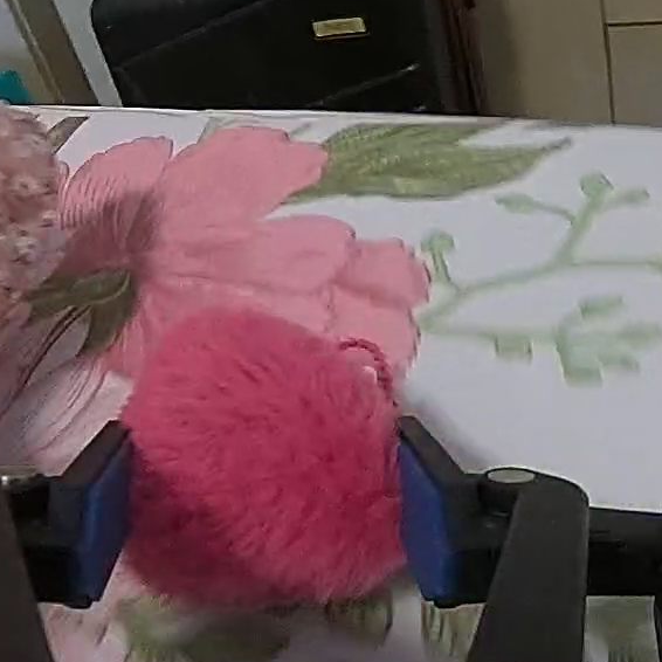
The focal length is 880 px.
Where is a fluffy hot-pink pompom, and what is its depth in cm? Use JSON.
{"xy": [261, 429], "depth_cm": 13.3}
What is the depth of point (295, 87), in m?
0.826
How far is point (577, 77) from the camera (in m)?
0.978
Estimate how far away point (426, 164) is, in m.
0.257
